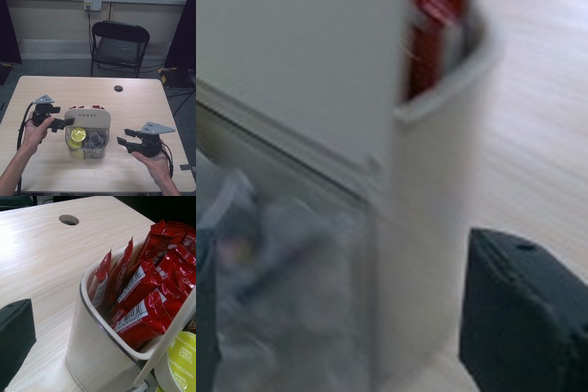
The real-world distance between the spot at pixel <277, 87> and the container at <426, 184> is approximately 2.1 inches.
The range from the camera to the spot at pixel <435, 244> is 8.6 inches.
In this photo, of the container at <426, 184> and the spot at pixel <569, 127>, the one closer to the camera is the container at <426, 184>.
The spot at pixel <277, 87> is at a depth of 6.9 inches.
The spot at pixel <300, 98> is at a depth of 6.7 inches.
The camera is separated from the spot at pixel <480, 219> by 13.1 inches.
Measured point to point, the spot at pixel <480, 219> and the spot at pixel <217, 81> are 7.0 inches apart.
